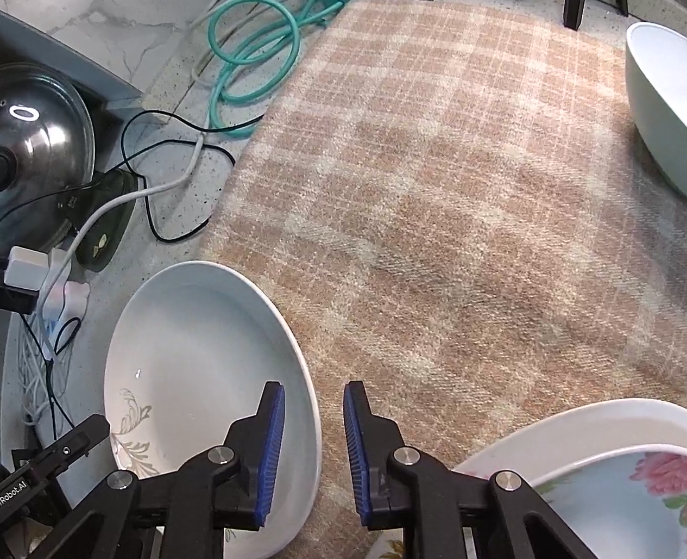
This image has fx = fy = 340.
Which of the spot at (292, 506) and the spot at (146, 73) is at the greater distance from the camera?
spot at (146, 73)
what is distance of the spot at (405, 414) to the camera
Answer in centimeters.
14.3
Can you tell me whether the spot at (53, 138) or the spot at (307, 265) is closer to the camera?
spot at (307, 265)
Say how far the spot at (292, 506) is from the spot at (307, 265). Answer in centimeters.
12.2
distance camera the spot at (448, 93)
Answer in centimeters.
16.7
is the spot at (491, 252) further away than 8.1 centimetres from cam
yes
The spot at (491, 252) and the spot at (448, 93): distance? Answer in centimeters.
9.8
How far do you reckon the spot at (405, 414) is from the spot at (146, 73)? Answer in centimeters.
42.0
